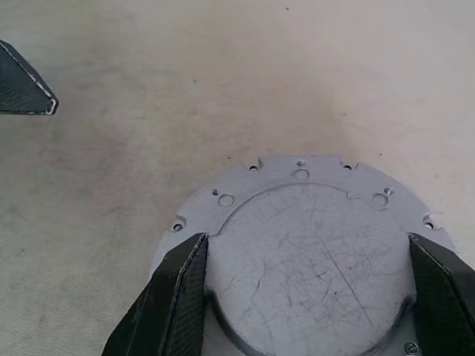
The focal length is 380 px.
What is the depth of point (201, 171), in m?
0.152
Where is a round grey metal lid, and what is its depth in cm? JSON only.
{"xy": [311, 286], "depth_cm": 9.4}
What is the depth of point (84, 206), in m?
0.141
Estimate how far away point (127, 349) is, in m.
0.066
